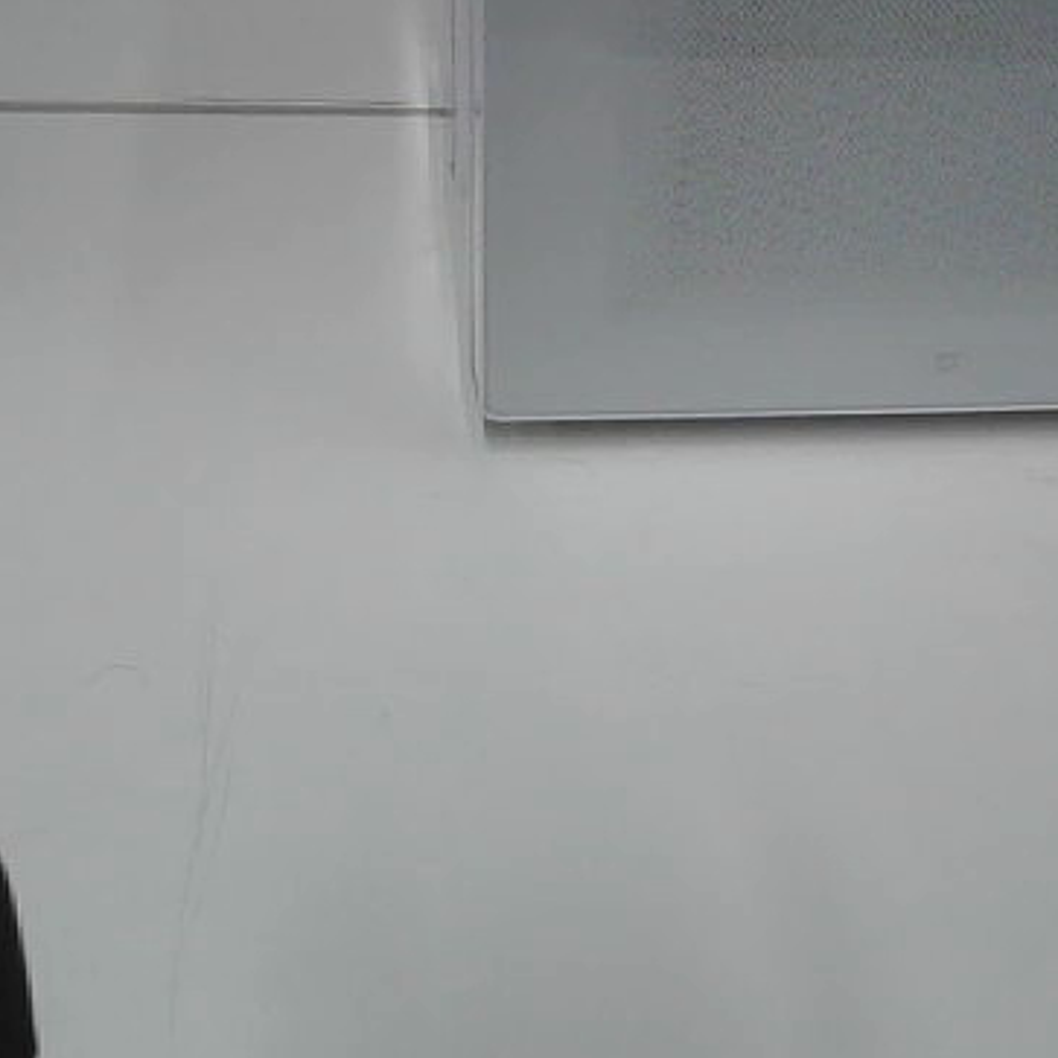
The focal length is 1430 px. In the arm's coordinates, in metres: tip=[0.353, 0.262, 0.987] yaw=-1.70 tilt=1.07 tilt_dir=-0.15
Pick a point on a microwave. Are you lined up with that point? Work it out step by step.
Microwave: pixel (765, 179)
Going straight down, the gripper lands: below the image
Error right in the image ≈ 0.057 m
Error up in the image ≈ 0.352 m
Image right, in the arm's axes = (cos(yaw), sin(yaw)) = (cos(-1.70), sin(-1.70)) = (-0.129, -0.992)
Image up, in the arm's axes = (-sin(yaw), cos(yaw)) = (0.992, -0.129)
Move = error right * image right + error up * image up = 0.057 * (-0.129, -0.992) + 0.352 * (0.992, -0.129) = (0.342, -0.102) m
Target = tip + move = (0.353, 0.262) + (0.342, -0.102) = (0.695, 0.160) m
Length of the move = sqrt(0.342^2 + (-0.102)^2) = 0.357 m
Lined up (within 0.02 m)? 0.357 >= 0.02, so no
